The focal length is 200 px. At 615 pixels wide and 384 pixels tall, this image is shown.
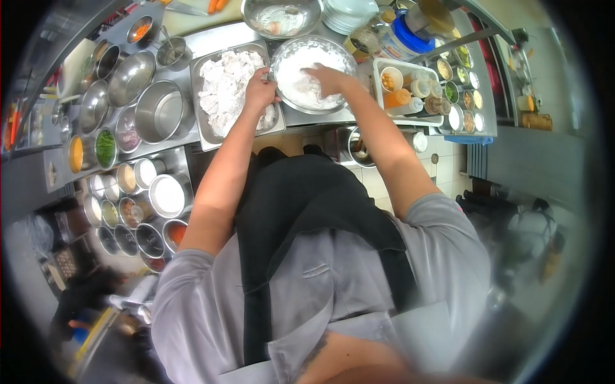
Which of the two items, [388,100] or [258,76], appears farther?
[388,100]

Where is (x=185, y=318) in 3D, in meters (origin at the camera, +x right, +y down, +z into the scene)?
(-0.122, 0.145, 0.146)

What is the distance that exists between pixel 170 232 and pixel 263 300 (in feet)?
2.094

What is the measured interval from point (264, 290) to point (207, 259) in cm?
11.1

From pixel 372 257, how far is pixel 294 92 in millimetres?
525

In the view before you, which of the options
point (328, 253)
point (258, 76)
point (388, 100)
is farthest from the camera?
point (388, 100)

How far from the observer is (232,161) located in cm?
40.4

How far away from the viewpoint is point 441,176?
170.1cm

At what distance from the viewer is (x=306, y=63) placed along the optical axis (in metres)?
0.549

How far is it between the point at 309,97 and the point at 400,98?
28.5cm

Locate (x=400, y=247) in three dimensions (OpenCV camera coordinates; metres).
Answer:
(0.116, 0.074, 0.195)

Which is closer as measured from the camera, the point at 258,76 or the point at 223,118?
the point at 258,76

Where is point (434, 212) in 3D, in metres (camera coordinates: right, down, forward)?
(0.196, 0.042, 0.235)

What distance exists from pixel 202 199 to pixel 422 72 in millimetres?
740

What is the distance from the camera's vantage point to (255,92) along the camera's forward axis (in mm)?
426

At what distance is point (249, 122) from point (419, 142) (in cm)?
142.8

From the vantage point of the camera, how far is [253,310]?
0.166 metres

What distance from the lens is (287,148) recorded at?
4.526 feet

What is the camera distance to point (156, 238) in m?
0.683

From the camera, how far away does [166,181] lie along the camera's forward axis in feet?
1.859

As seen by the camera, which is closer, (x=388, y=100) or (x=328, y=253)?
(x=328, y=253)

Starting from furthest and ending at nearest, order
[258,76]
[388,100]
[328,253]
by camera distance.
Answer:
1. [388,100]
2. [258,76]
3. [328,253]

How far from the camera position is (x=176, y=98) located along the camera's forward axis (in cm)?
56.2
